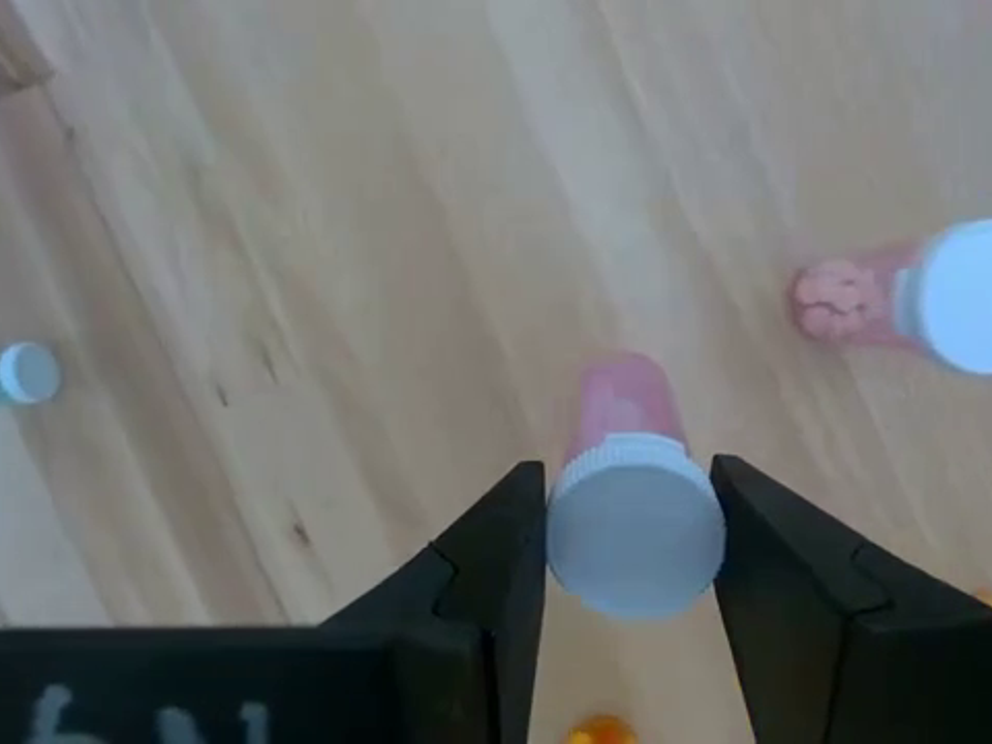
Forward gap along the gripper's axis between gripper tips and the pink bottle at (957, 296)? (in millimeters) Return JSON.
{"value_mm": 14}
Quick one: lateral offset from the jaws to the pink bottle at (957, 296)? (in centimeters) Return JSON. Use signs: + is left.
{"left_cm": -6}
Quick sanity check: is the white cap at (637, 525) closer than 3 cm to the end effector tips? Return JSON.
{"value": true}
